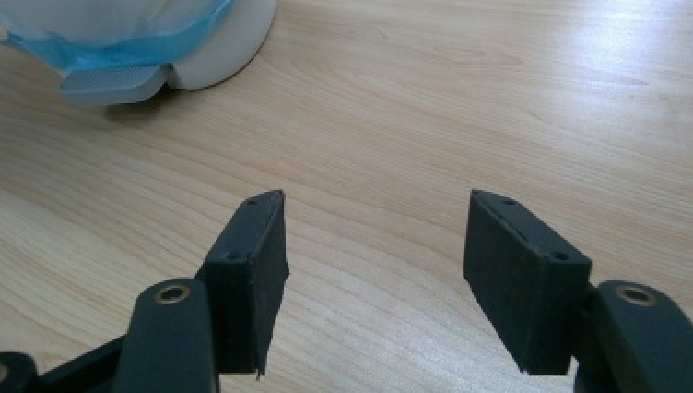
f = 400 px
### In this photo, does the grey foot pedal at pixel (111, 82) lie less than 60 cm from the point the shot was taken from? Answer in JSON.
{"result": true}

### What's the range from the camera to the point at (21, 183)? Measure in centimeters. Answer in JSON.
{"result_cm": 24.6}

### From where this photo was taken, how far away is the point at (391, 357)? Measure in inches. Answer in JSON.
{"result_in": 6.3}

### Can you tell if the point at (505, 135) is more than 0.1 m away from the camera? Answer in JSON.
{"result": true}

